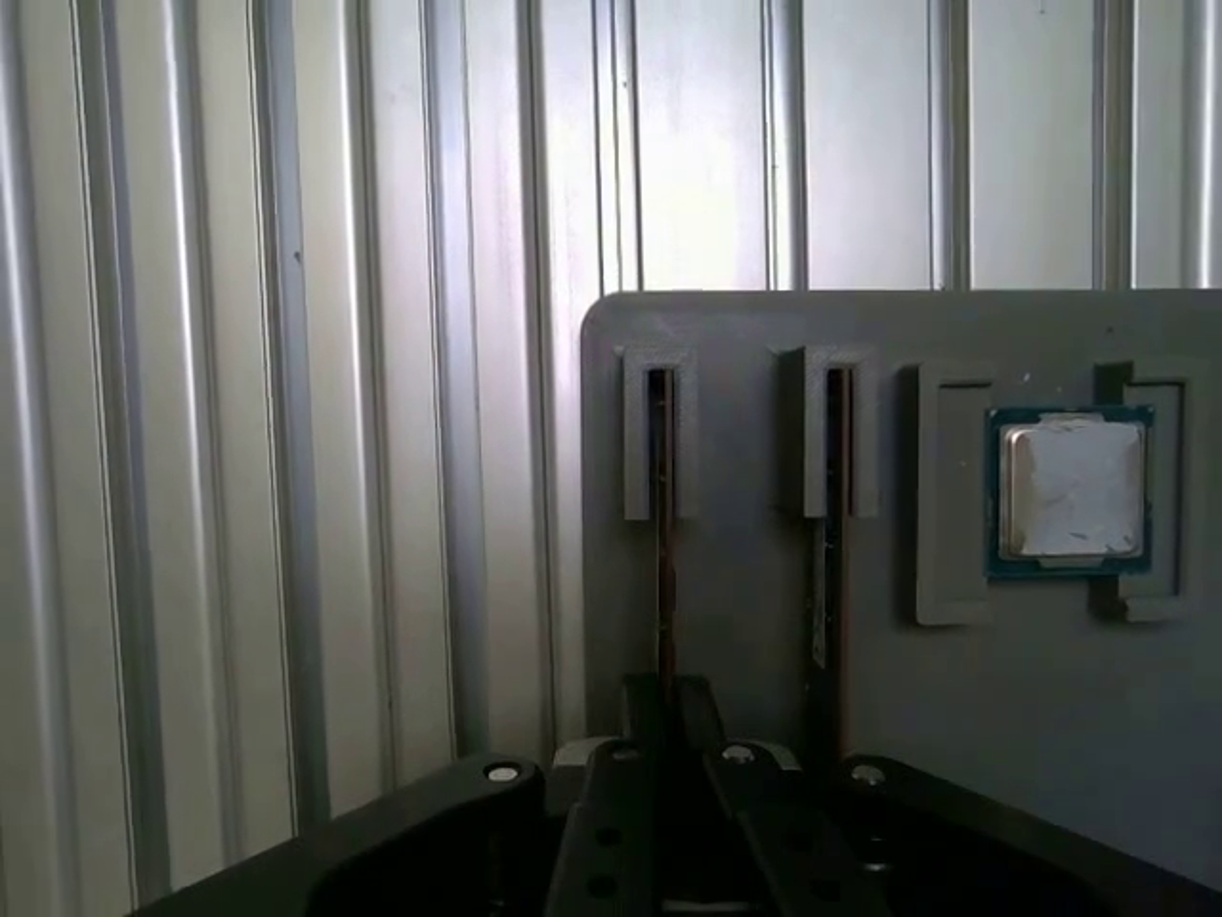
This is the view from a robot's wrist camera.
the small square silver processor range from camera (inches) = 6.4
the small square silver processor aperture needed (inches) = 1.3
